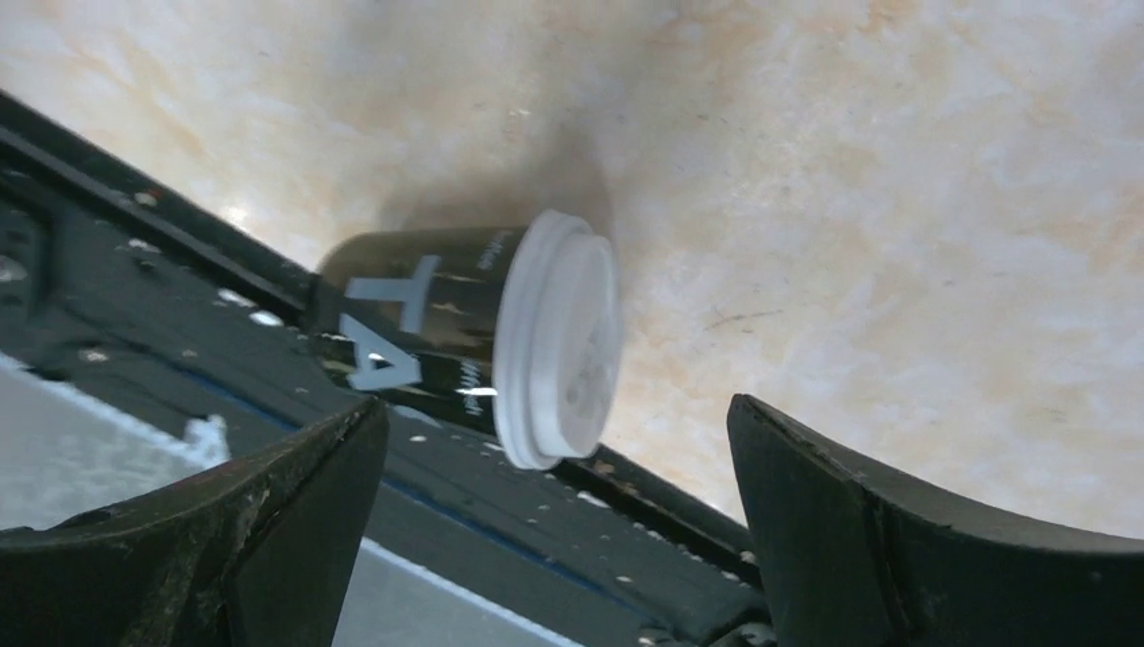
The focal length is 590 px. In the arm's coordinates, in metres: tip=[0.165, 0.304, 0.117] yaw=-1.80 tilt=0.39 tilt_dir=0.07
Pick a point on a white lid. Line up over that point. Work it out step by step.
White lid: pixel (557, 343)
Where the gripper would land: (568, 358)
Gap right in the image ≈ -0.003 m
Gap up in the image ≈ 0.005 m
Image right, in the arm's axes = (cos(yaw), sin(yaw)) = (cos(-1.80), sin(-1.80)) = (-0.227, -0.974)
Image up, in the arm's axes = (-sin(yaw), cos(yaw)) = (0.974, -0.227)
Move = gap right × image right + gap up × image up = -0.003 × (-0.227, -0.974) + 0.005 × (0.974, -0.227) = (0.006, 0.002) m
Goal = tip + move = (0.165, 0.304) + (0.006, 0.002) = (0.171, 0.306) m
Distance to move = √(0.006² + 0.002²) = 0.006 m
Lined up before moving (within 0.02 m)? 0.006 < 0.02, so yes
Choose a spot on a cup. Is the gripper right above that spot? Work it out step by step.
Cup: pixel (466, 326)
Where the gripper would land: (568, 358)
Gap right in the image ≈ -0.030 m
Gap up in the image ≈ 0.007 m
Image right, in the arm's axes = (cos(yaw), sin(yaw)) = (cos(-1.80), sin(-1.80)) = (-0.227, -0.974)
Image up, in the arm's axes = (-sin(yaw), cos(yaw)) = (0.974, -0.227)
Move = gap right × image right + gap up × image up = -0.030 × (-0.227, -0.974) + 0.007 × (0.974, -0.227) = (0.014, 0.028) m
Goal = tip + move = (0.165, 0.304) + (0.014, 0.028) = (0.179, 0.332) m
Distance to move = √(0.014² + 0.028²) = 0.031 m
Lined up (within 0.02 m)? 0.031 ≥ 0.02, so no
